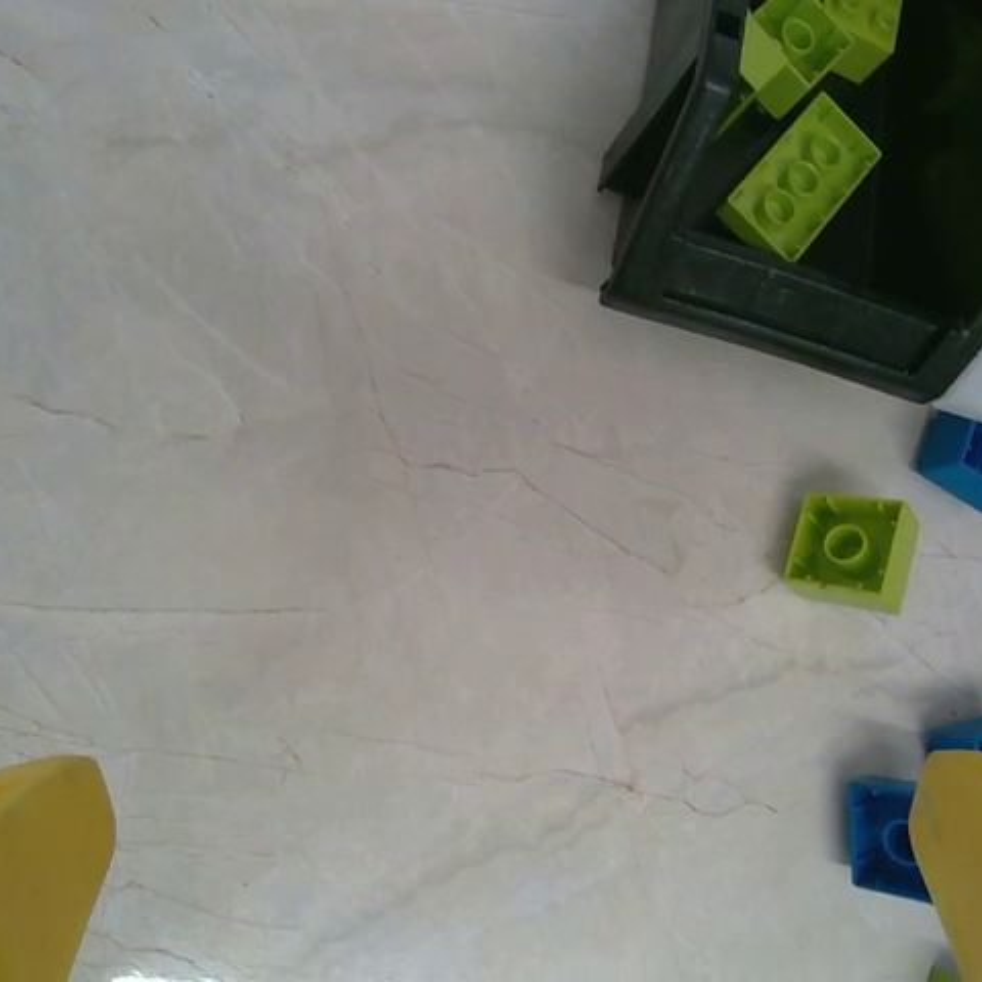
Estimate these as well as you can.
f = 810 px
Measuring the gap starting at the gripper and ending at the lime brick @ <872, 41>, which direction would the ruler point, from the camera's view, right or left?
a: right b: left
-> a: right
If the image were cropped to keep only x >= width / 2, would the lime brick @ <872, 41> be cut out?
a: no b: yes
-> a: no
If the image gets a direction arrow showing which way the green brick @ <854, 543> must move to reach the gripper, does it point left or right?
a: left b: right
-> a: left
